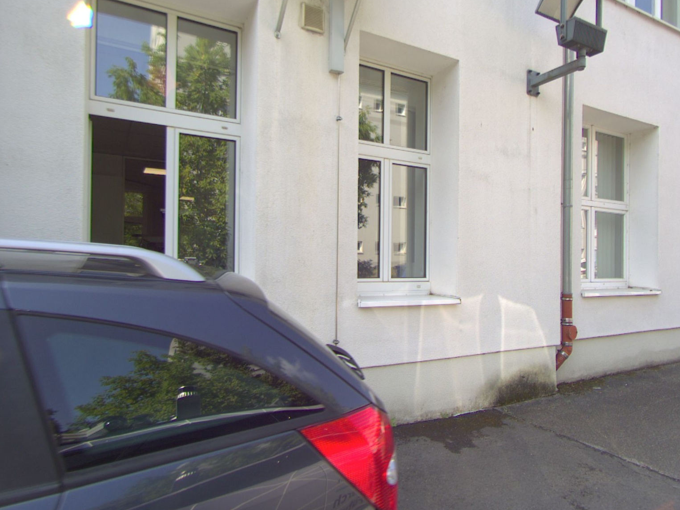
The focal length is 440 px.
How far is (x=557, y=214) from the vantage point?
5.13 metres

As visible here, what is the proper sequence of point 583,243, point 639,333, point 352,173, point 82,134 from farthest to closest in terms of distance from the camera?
point 639,333 > point 583,243 > point 352,173 > point 82,134

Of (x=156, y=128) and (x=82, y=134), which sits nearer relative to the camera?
(x=82, y=134)

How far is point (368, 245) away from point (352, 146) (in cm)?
85

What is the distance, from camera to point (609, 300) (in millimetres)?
5876

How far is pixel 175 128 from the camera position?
309 cm

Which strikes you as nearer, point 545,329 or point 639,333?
point 545,329

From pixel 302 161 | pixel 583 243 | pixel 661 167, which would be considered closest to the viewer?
pixel 302 161

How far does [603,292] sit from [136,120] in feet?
19.1

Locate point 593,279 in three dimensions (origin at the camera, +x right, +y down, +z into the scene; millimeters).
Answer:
(3197, 288, 5539)

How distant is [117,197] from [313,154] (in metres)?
1.80

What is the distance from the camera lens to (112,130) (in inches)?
111

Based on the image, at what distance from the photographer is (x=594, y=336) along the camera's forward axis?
5.55 metres

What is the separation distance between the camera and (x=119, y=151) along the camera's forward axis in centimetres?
283

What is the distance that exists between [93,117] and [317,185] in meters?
1.89

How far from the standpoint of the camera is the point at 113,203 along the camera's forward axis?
2834 millimetres

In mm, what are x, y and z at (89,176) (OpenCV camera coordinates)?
(-1577, -475, 2751)

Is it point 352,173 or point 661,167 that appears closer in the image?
point 352,173

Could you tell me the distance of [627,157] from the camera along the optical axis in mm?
7197

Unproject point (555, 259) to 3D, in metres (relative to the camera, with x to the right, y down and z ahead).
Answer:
(2.52, 0.05, 5.13)

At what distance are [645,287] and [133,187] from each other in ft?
24.4

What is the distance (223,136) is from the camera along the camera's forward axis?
366 centimetres

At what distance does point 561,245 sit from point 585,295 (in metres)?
0.73
